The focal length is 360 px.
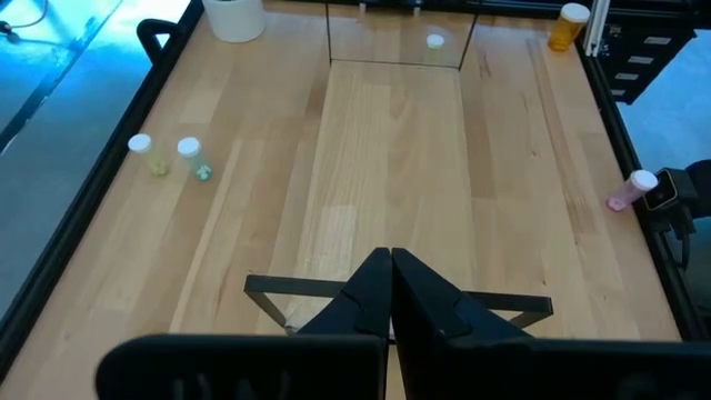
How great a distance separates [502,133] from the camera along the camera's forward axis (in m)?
0.546

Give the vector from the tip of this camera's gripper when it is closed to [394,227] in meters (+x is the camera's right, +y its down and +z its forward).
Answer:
(0.031, 0.007, 0.301)

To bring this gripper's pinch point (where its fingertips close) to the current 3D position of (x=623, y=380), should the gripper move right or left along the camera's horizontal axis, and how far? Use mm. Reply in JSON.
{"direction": "right", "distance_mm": 16}

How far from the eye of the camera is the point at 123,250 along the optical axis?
17.05 inches

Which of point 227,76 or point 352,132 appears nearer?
point 352,132

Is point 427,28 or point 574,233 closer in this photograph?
point 574,233

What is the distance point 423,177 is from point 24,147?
1625 mm

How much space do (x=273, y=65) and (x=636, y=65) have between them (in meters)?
0.751

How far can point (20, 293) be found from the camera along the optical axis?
0.390m

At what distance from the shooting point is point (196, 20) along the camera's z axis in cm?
66.4

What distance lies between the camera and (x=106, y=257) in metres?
0.428

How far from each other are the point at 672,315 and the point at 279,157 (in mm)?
525

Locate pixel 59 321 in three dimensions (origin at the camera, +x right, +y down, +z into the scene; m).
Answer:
(-0.326, 0.128, 0.388)

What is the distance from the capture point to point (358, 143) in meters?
0.471

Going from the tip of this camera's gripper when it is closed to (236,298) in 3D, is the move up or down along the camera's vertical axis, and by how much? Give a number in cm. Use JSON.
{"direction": "down", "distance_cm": 8.8}

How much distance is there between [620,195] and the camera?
0.467 metres

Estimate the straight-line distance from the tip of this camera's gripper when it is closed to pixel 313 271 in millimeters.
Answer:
282

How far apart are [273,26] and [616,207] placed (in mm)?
638

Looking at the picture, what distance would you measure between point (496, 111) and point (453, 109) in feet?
0.347

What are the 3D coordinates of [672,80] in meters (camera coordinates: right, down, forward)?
(1.646, -0.647, 1.866)

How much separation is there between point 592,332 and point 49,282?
2.015 ft

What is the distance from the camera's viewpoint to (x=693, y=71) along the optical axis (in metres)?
1.906

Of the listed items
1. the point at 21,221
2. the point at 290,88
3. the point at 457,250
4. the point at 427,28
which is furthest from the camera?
the point at 21,221

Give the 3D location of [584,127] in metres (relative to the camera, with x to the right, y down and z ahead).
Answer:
(0.355, -0.121, 0.560)

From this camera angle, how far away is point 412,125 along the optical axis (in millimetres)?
491

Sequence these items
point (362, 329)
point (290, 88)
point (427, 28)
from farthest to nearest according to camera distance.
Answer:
point (427, 28), point (290, 88), point (362, 329)

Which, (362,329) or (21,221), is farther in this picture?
(21,221)
